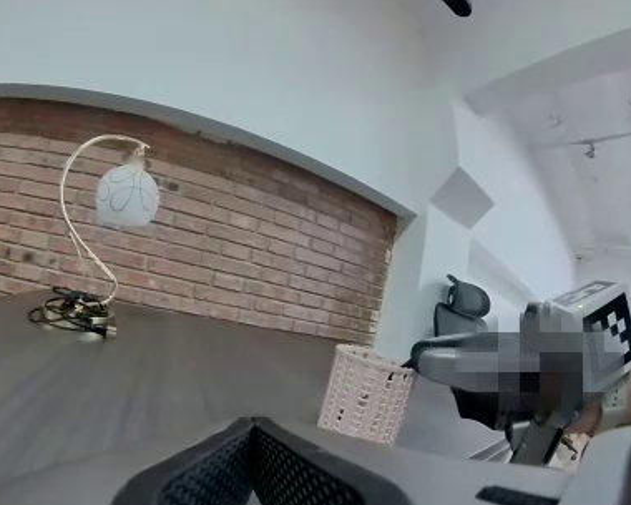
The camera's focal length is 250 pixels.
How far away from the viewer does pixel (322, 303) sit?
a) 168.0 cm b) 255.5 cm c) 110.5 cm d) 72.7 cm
c
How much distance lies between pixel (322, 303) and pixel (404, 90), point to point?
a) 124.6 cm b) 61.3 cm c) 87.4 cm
a
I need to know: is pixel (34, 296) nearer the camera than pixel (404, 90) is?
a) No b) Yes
b
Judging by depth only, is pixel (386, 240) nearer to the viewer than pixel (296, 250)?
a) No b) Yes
a
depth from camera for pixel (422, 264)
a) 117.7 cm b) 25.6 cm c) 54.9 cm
a
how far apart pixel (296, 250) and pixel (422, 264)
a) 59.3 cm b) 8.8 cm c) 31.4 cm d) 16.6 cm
a
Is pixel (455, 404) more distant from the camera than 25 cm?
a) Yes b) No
a
